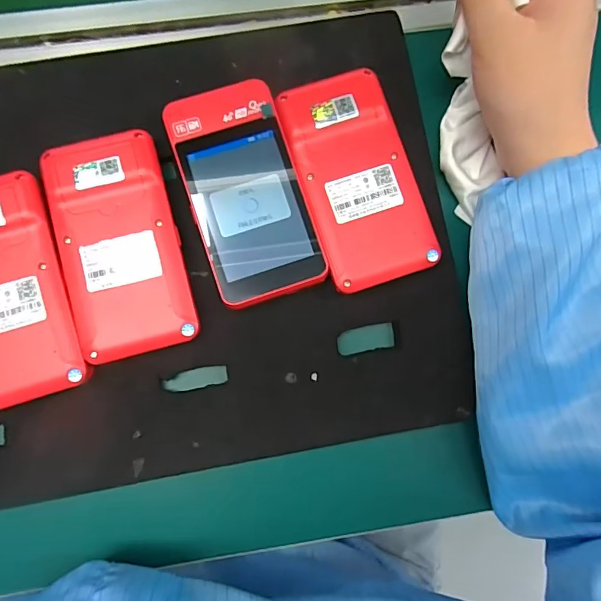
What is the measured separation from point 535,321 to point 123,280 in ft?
0.675

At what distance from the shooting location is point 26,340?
0.238 m

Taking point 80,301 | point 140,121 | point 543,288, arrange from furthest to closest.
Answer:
point 140,121 > point 80,301 > point 543,288

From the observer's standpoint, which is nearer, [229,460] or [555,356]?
[555,356]

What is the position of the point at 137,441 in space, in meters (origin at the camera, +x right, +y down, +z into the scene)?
(-0.088, 0.077, 0.249)

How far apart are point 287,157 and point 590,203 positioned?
0.148m

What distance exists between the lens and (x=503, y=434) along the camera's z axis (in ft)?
0.771

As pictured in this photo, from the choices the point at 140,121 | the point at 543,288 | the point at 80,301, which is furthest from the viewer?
the point at 140,121

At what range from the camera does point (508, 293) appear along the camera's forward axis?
8.78 inches

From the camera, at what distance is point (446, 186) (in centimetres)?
27.5

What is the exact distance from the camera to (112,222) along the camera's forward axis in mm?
247

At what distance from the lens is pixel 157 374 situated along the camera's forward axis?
0.254 m

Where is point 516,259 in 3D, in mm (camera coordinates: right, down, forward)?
(103, -19, 218)

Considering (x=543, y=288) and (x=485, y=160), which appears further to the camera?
(x=485, y=160)

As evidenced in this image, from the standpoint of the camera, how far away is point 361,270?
24.8cm

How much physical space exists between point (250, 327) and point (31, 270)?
0.119m

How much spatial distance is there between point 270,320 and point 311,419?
0.060 metres

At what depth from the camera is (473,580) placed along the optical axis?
440mm

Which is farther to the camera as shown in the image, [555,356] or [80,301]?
[80,301]

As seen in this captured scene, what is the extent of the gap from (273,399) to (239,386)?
0.067 ft

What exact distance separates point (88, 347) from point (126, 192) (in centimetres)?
8.5

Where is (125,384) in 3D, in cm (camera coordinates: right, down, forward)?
(-9.6, 4.6, 25.1)

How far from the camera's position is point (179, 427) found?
0.828ft
